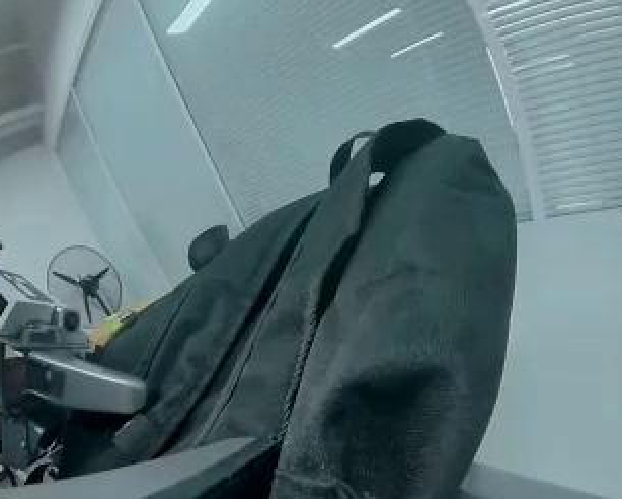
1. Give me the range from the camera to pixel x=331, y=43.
roughly 78.6 cm
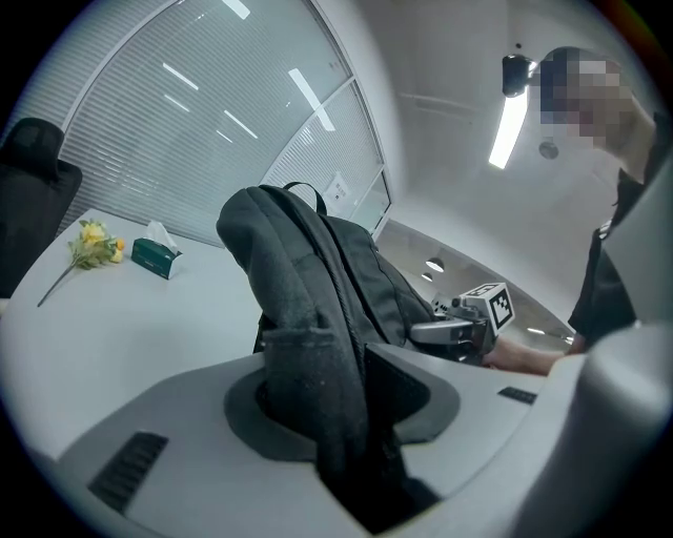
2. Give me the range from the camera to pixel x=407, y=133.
roughly 174.3 cm
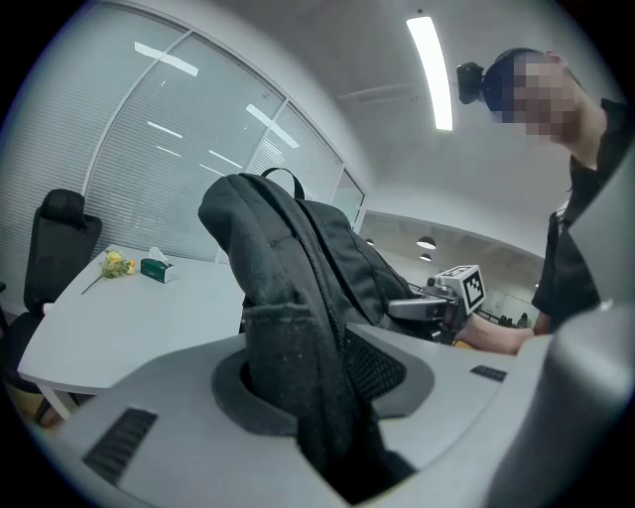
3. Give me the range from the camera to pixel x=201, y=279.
roughly 74.3 cm
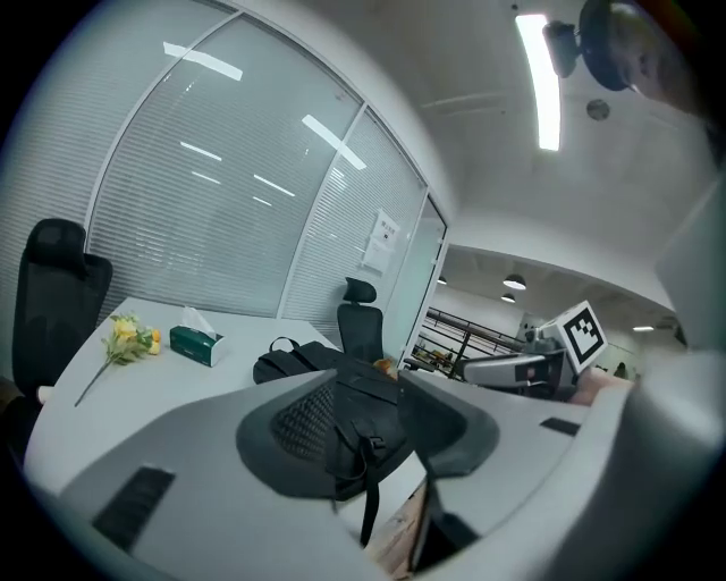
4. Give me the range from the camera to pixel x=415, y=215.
roughly 167.5 cm
